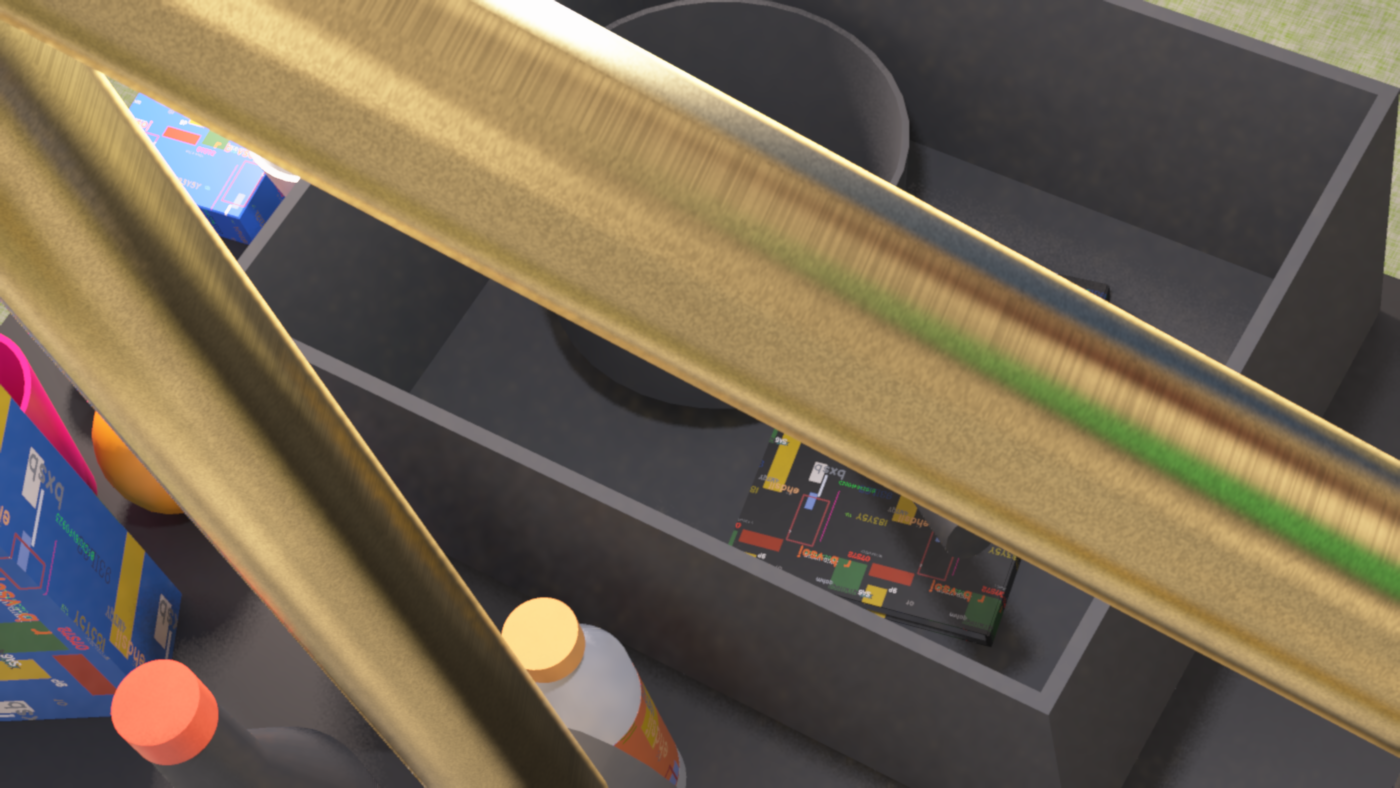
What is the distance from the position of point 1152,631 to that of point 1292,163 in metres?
0.221

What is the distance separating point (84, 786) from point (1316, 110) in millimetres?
623

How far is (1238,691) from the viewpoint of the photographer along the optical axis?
1.050 metres

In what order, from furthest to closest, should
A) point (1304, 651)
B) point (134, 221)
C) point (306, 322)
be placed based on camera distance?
1. point (306, 322)
2. point (134, 221)
3. point (1304, 651)

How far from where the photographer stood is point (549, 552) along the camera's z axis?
3.469 ft

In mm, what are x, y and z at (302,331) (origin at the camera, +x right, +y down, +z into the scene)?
(-177, -28, 1101)

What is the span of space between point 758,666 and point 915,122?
0.311 m

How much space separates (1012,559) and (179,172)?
48.0 centimetres

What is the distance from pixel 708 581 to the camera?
0.968 m

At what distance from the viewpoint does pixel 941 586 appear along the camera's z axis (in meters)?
1.082

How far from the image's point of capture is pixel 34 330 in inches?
21.69

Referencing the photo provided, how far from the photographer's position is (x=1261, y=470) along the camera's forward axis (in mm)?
428

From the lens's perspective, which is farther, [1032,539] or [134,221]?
[134,221]

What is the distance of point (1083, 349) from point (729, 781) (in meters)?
0.673

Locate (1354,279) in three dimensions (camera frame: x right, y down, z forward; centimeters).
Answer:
(27.8, -4.9, 105.0)

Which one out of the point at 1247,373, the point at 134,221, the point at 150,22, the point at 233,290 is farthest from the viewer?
the point at 1247,373

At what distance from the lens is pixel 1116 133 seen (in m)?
1.111

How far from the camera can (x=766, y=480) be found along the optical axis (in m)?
1.125

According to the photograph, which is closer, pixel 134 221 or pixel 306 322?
pixel 134 221

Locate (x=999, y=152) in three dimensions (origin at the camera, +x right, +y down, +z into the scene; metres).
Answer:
(0.143, -0.116, 1.182)

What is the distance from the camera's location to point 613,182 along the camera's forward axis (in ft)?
1.354

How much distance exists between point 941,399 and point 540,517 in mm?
612
